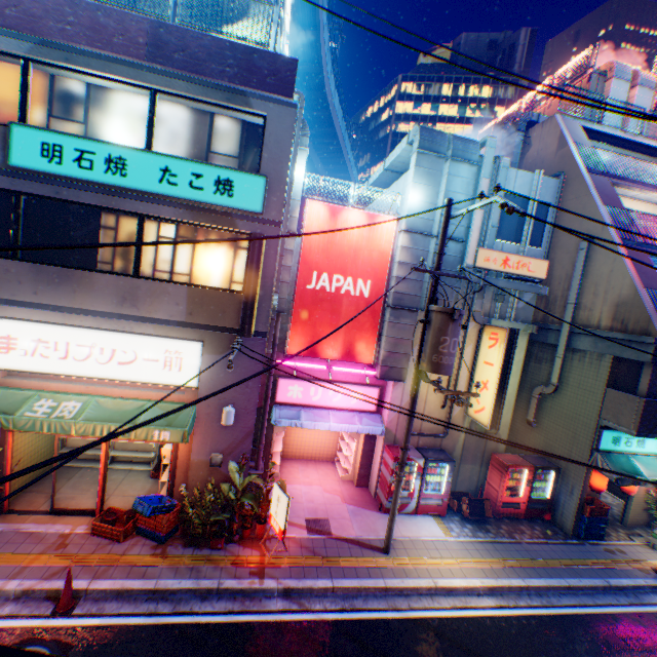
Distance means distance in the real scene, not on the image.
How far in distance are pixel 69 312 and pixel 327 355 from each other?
715 centimetres

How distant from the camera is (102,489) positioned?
360 inches

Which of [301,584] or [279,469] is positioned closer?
[301,584]

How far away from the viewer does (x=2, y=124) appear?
7602 millimetres

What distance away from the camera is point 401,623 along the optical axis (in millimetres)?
7648

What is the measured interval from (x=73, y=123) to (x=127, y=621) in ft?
37.8

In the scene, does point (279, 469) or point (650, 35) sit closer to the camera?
point (279, 469)

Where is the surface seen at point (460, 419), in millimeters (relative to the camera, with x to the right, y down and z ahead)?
(4963, 3418, 12359)

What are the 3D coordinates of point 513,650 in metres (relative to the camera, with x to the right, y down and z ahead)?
(4.18, 7.27, 7.42)

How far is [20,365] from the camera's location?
27.0 feet

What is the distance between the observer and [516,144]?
1620cm

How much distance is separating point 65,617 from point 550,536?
1400 cm

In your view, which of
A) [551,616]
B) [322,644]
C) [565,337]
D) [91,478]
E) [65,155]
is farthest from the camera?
[565,337]

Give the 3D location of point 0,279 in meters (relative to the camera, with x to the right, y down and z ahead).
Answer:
(-7.84, -1.17, 7.85)

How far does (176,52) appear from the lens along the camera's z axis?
7.87 m

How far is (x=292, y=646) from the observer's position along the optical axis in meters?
6.80

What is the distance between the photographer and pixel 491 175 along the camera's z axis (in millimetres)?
11438

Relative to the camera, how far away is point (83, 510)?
362 inches

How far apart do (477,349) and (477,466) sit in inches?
185

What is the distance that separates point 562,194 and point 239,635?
18.2m

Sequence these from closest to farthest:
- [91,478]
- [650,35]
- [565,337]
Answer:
[91,478] < [565,337] < [650,35]

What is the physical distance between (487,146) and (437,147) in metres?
1.79
